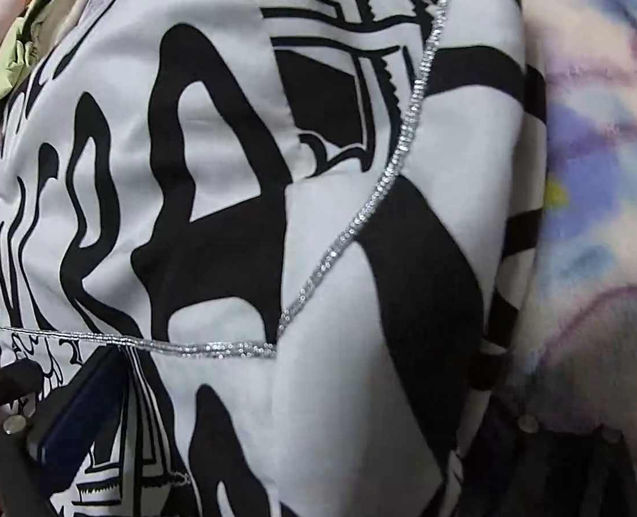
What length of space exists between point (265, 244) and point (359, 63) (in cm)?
4.0

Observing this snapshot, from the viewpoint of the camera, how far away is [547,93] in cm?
6.9

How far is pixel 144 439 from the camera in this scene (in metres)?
0.082

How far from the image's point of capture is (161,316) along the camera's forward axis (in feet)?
0.236

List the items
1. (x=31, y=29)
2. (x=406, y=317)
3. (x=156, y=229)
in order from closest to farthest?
(x=406, y=317) → (x=156, y=229) → (x=31, y=29)

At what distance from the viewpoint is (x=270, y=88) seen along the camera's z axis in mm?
63

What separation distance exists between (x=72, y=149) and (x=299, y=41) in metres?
0.087

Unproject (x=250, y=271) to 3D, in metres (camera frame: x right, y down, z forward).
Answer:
(-0.012, 0.002, 0.062)

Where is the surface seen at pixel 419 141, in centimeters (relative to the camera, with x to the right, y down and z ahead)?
(1.8, -1.9, 5.6)

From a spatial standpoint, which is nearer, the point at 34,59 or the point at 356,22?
the point at 356,22

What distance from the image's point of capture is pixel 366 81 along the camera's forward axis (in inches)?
2.38

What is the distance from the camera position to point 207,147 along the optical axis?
7.0 cm

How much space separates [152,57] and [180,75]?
13 millimetres

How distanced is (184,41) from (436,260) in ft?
0.233

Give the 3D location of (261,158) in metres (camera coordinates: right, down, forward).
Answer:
(-0.011, -0.020, 0.067)

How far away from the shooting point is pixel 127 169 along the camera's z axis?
0.079 m

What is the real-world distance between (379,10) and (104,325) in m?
0.112

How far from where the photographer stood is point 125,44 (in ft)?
0.235

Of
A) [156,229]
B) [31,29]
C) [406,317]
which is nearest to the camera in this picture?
[406,317]

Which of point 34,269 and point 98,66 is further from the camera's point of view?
point 34,269

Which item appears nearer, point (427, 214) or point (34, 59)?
point (427, 214)

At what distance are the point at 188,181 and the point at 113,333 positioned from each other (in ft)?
0.178

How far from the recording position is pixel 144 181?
0.078 meters
